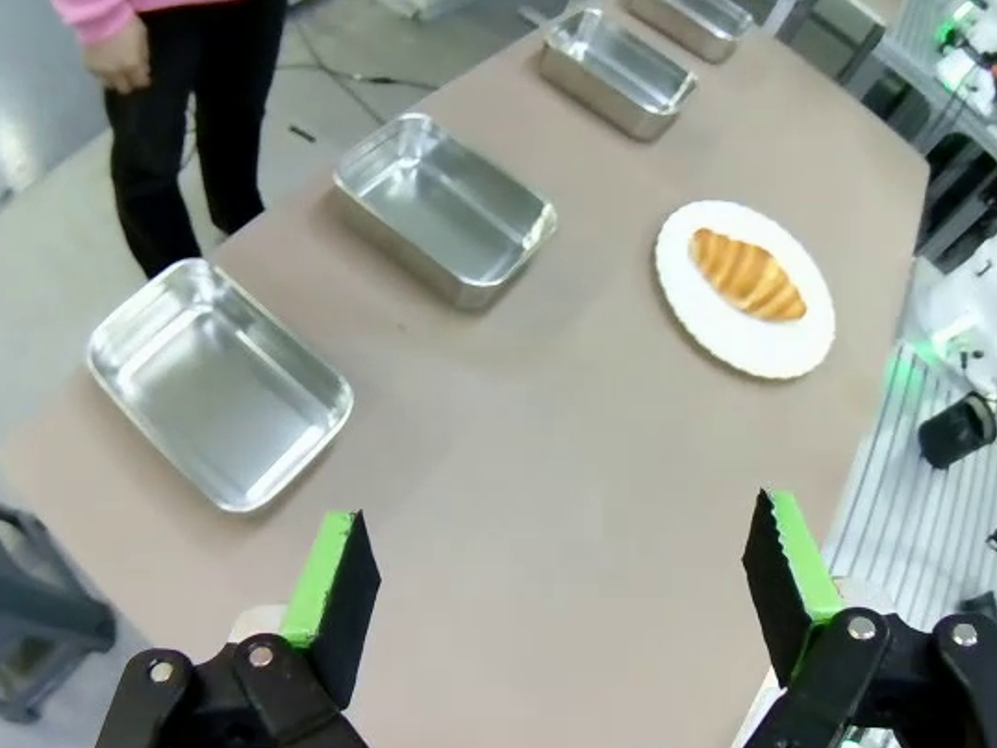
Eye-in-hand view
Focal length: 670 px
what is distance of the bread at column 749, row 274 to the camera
68.0 centimeters.
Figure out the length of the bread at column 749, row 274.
14.0 centimeters.
